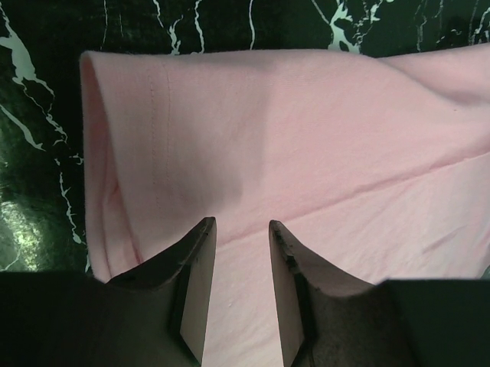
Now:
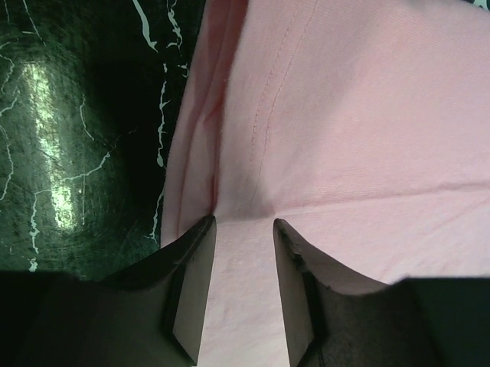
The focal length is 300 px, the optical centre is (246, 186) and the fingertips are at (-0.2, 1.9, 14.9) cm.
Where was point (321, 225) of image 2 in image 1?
[254, 251]
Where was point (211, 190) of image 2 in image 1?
[135, 253]
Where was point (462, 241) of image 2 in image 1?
[395, 228]
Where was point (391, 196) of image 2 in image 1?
[312, 211]
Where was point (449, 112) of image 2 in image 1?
[340, 130]
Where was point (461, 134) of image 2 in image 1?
[359, 144]
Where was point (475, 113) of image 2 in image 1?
[365, 125]
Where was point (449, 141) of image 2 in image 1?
[351, 153]
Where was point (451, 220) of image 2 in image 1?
[379, 213]
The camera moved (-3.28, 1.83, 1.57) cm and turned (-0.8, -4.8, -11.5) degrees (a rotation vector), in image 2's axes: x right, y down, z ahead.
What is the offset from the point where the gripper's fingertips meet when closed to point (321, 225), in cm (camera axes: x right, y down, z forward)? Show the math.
In image 1: (254, 251)
Lens distortion: small
With the camera's turn undone = (254, 251) rotated by (0.8, 4.8, 11.5) degrees = (266, 250)
Parallax in x = 266 - 321 = -55 px
Pixels from centre = 266 - 246 = 20 px
Depth = (focal length * move right - pixels from centre * move ahead) / parallax = (300 * (-3.28) - 20 * 1.57) / (-55) = (-984 - 31.4) / (-55) = -1015.4 / (-55) = 18.5 cm
Right of the camera = (x - centre x) * depth / focal length = (321 - 246) * 18.5 / 300 = 4.6 cm
Down from the camera = (y - centre y) * depth / focal length = (225 - 186) * 18.5 / 300 = 2.4 cm
Offset = (right, down, depth) - fingertips = (4.6, 2.4, 18.5) - (-0.2, 1.9, 14.9) = (4.8, 0.5, 3.6) cm
Between the fingers? no
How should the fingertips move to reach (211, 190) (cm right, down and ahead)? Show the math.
In image 1: (135, 253)
Lens distortion: small
With the camera's turn undone = (135, 253) rotated by (0.8, 4.8, 11.5) degrees = (153, 227)
Parallax in x = 153 - 211 = -58 px
Pixels from centre = 153 - 246 = -93 px
Depth = (focal length * move right - pixels from centre * move ahead) / parallax = (300 * (-3.28) - (-93) * 1.57) / (-58) = (-984 - (-146.01)) / (-58) = -837.99 / (-58) = 14.4 cm
Right of the camera = (x - centre x) * depth / focal length = (211 - 246) * 14.4 / 300 = -1.7 cm
Down from the camera = (y - centre y) * depth / focal length = (190 - 186) * 14.4 / 300 = 0.2 cm
Offset = (right, down, depth) - fingertips = (-1.7, 0.2, 14.4) - (-0.2, 1.9, 14.9) = (-1.5, -1.7, -0.5) cm
Between the fingers? maybe
